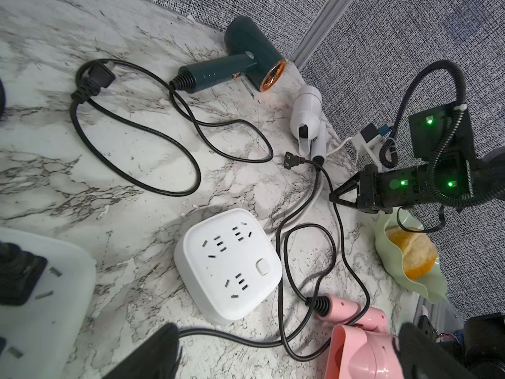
Input: Looking down the gripper's axis, how far ahead of the tips is the pink blow dryer, in cm?
Output: 8.1
Input: Where does the pink blow dryer sit, left or right, with respect to the gripper?
Output: right
Input: From the tips of the fingers, how far forward along the approach axis is the black plug located at (99,77), in cm?
Output: 20.1
Input: Looking at the image, is the black plug located at (99,77) situated on the gripper's left or right?
Output: left
Input: How far must you still advance to be level with the white socket block located at (227,259), in cm?
Output: 11.2
Input: Is the gripper to the left of the white socket block located at (227,259) in the image?
Output: No
